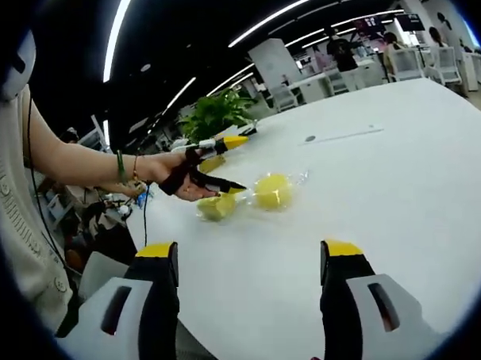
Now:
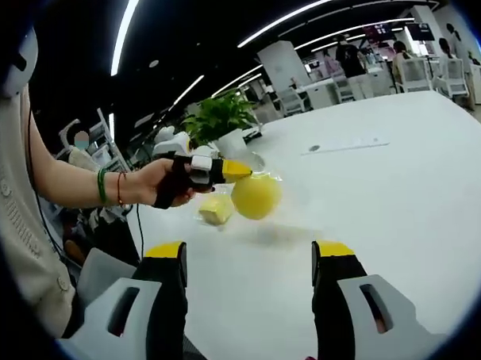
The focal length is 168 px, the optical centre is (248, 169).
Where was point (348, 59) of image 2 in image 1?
[343, 54]
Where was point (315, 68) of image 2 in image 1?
[306, 64]
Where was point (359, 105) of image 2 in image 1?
[351, 96]
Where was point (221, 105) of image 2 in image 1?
[216, 102]
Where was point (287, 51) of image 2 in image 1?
[278, 49]
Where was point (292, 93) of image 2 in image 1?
[285, 90]
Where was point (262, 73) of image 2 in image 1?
[254, 72]
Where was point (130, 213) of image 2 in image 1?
[130, 217]
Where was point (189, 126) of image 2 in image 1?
[184, 126]
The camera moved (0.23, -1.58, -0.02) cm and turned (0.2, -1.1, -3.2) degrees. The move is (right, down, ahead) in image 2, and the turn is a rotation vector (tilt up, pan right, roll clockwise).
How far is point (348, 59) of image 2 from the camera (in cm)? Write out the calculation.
Same point in image 1: (343, 54)
Lens distortion: too large to triangulate
Depth by eye ≈ 184.5 cm
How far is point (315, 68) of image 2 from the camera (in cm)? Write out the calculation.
Same point in image 1: (306, 64)
Lens distortion: too large to triangulate
Depth by eye ≈ 451.8 cm
